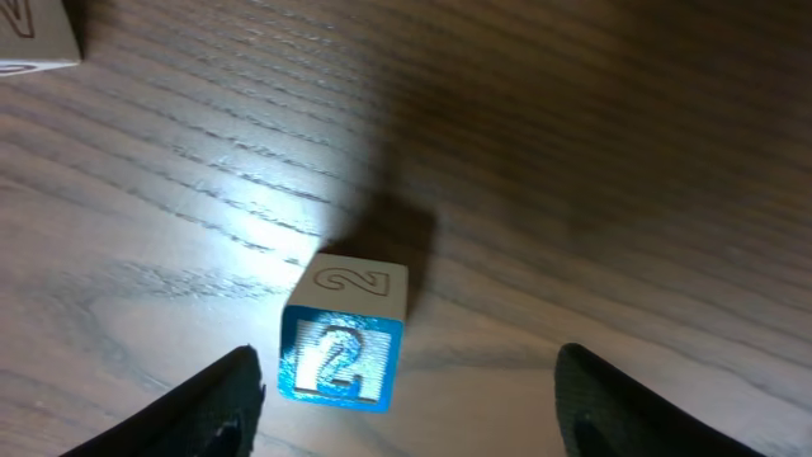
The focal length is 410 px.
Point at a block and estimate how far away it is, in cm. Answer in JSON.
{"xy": [345, 310], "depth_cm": 10.0}
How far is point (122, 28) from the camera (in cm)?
10.8
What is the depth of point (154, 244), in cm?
12.9
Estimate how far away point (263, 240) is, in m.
0.127
